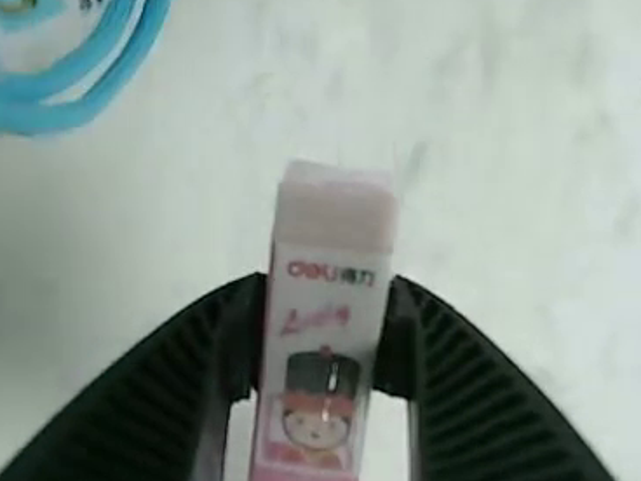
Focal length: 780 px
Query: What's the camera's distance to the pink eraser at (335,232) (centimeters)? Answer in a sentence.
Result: The camera is separated from the pink eraser at (335,232) by 12.0 cm.
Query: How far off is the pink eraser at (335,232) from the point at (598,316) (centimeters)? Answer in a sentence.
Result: The actual distance between the point at (598,316) and the pink eraser at (335,232) is close to 15.7 cm.
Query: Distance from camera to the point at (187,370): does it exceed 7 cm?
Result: yes
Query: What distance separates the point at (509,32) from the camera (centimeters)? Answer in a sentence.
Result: Relative to the camera, the point at (509,32) sits at a depth of 21.9 cm.
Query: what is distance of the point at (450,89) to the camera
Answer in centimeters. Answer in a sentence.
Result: The point at (450,89) is at a depth of 22.7 cm.
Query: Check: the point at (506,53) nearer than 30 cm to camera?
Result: yes
